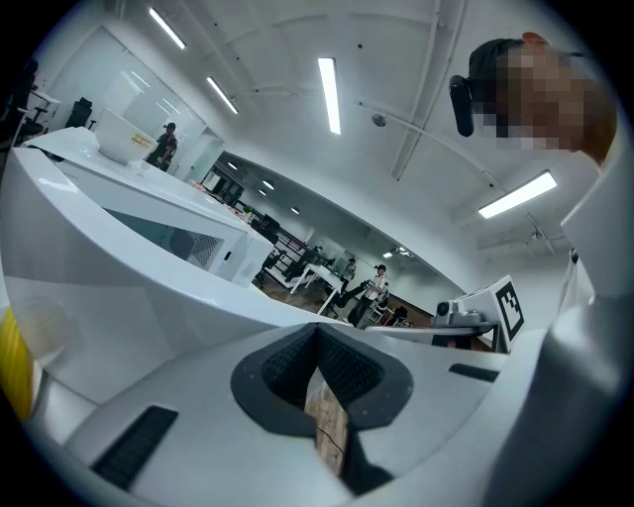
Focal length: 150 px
Question: Determine whether the surface at x=249, y=218 is positioned farther from the camera than the surface at x=336, y=160.
Answer: Nope.

Question: Give me the depth of the surface at x=264, y=179. Give it in feet. Roughly is fine.
Answer: 15 feet.

Question: Where along the depth axis is the surface at x=316, y=177, counting from the camera (feet)? Roughly is fine.
Answer: 11 feet.

Question: dist the surface at x=264, y=179 to the surface at x=249, y=218 (feet)? Roughly is fine.
Answer: 10 feet.

Question: If I'm looking through this camera, how far away is the surface at x=302, y=295 (feet)? Roughly is fine.
Answer: 11 feet.

Question: What's the range from the camera to the surface at x=330, y=211 (feet)? Roughly is fine.
Answer: 15 feet.

